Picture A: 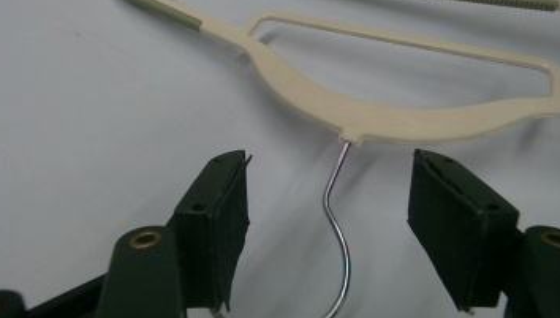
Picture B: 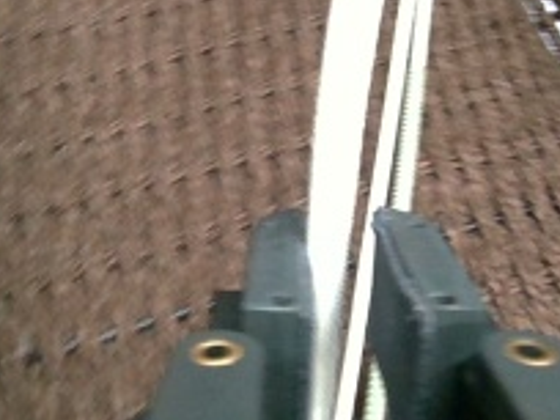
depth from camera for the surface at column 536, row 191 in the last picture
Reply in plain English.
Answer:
The range from the camera to the surface at column 536, row 191 in the last picture is 227 mm.
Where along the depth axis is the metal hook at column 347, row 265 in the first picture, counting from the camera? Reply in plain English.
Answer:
Measured from the camera, the metal hook at column 347, row 265 in the first picture is 134 mm away.
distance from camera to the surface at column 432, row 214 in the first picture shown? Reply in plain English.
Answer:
From where the picture was taken, the surface at column 432, row 214 in the first picture shown is about 86 mm away.
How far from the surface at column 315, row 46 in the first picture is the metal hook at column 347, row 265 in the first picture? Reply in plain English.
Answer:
The segment joining the metal hook at column 347, row 265 in the first picture and the surface at column 315, row 46 in the first picture has a length of 127 mm.
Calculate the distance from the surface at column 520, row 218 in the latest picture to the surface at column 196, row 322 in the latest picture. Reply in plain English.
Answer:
The surface at column 520, row 218 in the latest picture and the surface at column 196, row 322 in the latest picture sit about 124 mm from each other.
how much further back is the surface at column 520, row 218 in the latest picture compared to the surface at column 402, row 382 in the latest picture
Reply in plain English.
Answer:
The depth gap between the surface at column 402, row 382 in the latest picture and the farther surface at column 520, row 218 in the latest picture is 141 mm.
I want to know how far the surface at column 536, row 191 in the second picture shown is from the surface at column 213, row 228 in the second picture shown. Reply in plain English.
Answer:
Straight-line distance, the surface at column 536, row 191 in the second picture shown to the surface at column 213, row 228 in the second picture shown: 123 mm.
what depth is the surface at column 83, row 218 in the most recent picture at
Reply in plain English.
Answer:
The range from the camera to the surface at column 83, row 218 in the most recent picture is 210 mm.
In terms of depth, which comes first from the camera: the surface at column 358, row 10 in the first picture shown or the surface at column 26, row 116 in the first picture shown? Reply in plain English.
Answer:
Between the surface at column 358, row 10 in the first picture shown and the surface at column 26, row 116 in the first picture shown, the one more in the foreground is the surface at column 26, row 116 in the first picture shown.
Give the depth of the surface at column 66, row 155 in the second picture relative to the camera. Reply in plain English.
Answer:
The camera is separated from the surface at column 66, row 155 in the second picture by 220 mm.
